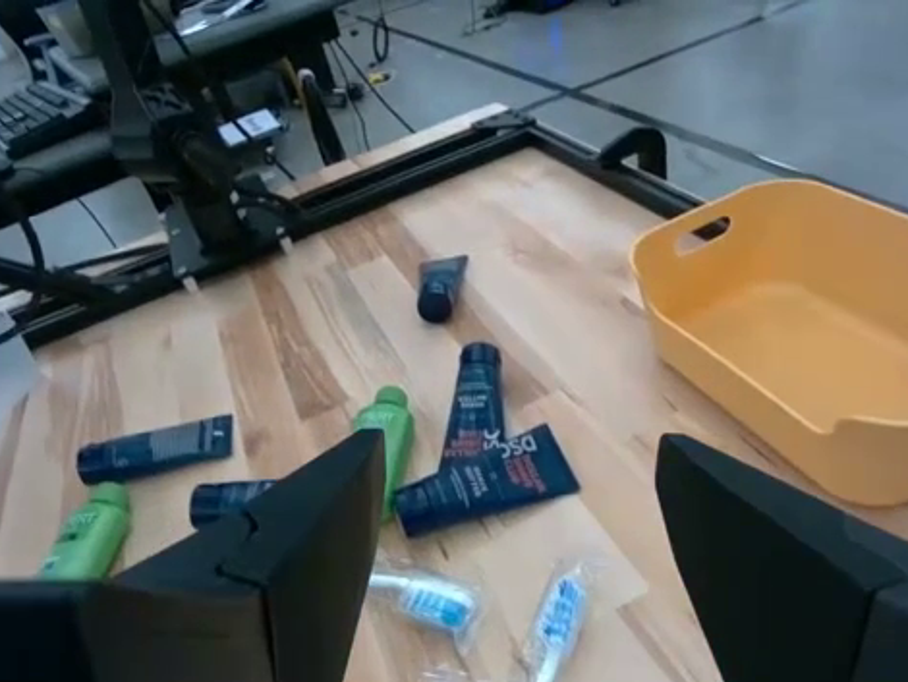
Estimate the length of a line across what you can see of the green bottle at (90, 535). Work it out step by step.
Physical size ~ 3.9 cm
Endpoints: (64, 522), (119, 550)
Size in pixels = sqrt((119 - 64)**2 + (550 - 522)**2) = 62 px
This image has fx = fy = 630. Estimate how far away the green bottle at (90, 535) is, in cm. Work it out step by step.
Depth = focal length * physical size / size in pixels = 630 * 3.9 / 62 = 39.6 cm
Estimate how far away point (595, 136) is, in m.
2.845
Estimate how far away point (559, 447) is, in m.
0.376
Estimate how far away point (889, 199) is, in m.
2.036
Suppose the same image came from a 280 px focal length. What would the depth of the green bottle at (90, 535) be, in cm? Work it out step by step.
Depth = focal length * physical size / size in pixels = 280 * 3.9 / 62 = 17.6 cm
